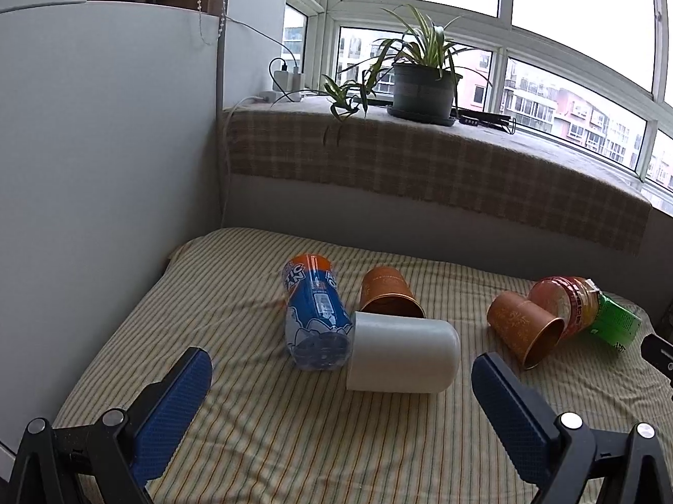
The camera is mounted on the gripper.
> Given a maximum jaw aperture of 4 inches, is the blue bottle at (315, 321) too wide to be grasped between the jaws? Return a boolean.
False
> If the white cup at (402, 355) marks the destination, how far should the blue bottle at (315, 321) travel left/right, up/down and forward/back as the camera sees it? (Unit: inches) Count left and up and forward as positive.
[-3, -1, -1]
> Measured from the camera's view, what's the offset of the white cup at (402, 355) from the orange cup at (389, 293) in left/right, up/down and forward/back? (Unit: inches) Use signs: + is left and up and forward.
[0, -2, -2]
